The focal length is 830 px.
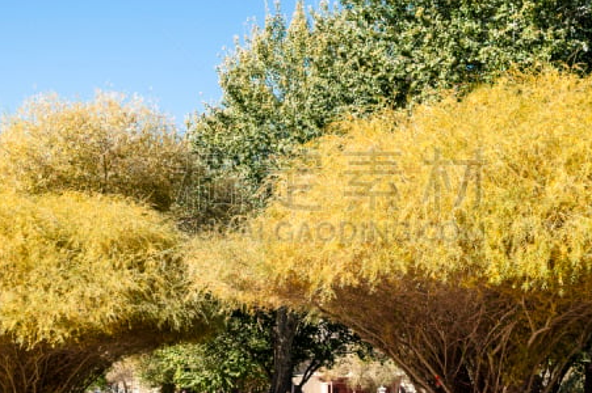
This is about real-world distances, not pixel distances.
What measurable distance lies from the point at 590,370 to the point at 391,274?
24903 millimetres

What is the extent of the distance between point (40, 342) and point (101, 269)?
105 inches

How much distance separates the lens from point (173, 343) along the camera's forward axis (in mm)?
21011

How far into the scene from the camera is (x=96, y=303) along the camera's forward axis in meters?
16.9

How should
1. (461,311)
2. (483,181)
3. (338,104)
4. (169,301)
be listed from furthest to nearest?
(338,104), (169,301), (461,311), (483,181)

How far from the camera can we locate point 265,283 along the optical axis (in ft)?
50.5

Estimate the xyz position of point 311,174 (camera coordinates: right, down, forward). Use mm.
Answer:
(292, -396, 15198)

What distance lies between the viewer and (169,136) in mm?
27092

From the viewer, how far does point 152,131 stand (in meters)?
26.8

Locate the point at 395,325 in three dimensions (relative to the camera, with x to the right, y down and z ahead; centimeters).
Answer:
(193, 250, 1600)

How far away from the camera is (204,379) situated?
122ft

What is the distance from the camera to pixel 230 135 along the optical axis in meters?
27.9

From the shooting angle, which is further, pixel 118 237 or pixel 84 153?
pixel 84 153

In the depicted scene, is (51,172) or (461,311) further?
(51,172)

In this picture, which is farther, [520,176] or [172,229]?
[172,229]

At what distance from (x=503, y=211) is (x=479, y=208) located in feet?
1.17

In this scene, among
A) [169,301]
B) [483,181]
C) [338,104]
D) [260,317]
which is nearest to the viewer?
[483,181]

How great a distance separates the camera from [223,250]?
1606cm

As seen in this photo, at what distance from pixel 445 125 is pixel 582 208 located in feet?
8.74

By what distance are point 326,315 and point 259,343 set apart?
17.4 meters

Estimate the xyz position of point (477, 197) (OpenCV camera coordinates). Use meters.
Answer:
(2.76, 0.01, 12.54)

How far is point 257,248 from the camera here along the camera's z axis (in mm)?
14953

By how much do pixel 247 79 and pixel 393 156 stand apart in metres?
15.7
